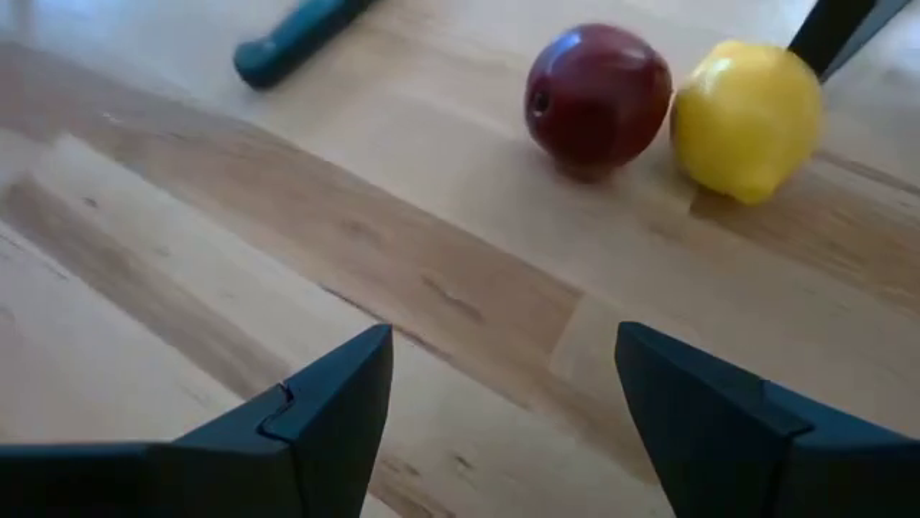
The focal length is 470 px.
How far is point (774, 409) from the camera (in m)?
0.064
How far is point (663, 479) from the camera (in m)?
0.087
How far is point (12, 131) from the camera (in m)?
0.207
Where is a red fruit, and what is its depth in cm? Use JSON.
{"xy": [598, 81], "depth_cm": 14.5}
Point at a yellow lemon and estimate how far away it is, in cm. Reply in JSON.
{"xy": [745, 110], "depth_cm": 14.2}
